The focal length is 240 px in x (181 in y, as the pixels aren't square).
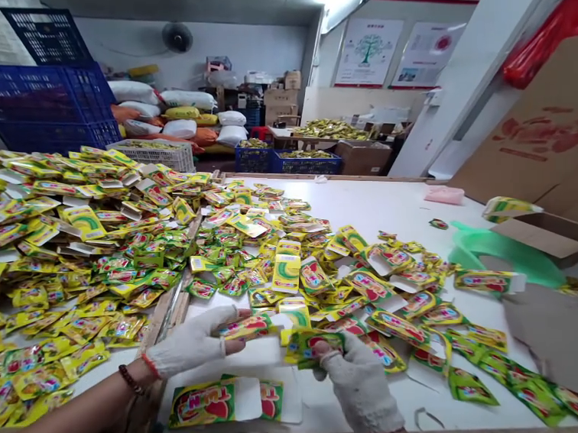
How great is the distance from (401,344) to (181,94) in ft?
14.53

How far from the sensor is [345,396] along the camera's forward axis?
0.780 ft

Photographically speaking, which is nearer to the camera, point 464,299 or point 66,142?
point 464,299

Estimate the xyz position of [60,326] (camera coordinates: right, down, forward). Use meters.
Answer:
(-0.408, 0.260, 0.351)

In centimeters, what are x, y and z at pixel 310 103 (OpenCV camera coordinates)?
(32.7, -262.5, 468.7)

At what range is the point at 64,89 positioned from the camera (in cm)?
146.5

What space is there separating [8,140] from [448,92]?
3081 millimetres

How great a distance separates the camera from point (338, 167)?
9.584 ft

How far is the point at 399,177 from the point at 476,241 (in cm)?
74.9

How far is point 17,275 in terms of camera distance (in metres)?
0.40

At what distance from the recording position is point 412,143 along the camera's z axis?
5.393 feet

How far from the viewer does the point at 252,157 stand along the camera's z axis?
10.361 ft

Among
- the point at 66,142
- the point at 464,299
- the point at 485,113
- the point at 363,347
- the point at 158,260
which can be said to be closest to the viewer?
the point at 363,347

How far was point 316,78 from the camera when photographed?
415.3cm

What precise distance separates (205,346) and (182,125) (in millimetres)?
3827

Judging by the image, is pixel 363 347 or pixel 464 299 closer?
pixel 363 347

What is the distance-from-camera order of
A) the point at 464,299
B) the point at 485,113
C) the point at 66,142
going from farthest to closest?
the point at 66,142 > the point at 485,113 > the point at 464,299

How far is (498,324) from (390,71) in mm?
4901

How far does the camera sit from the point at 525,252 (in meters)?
0.73

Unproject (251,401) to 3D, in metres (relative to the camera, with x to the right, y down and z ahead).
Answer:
(-0.048, 0.323, 0.275)

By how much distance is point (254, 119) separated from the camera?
4537 mm

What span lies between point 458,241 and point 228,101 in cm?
516.9

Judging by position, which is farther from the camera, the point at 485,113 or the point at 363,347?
the point at 485,113
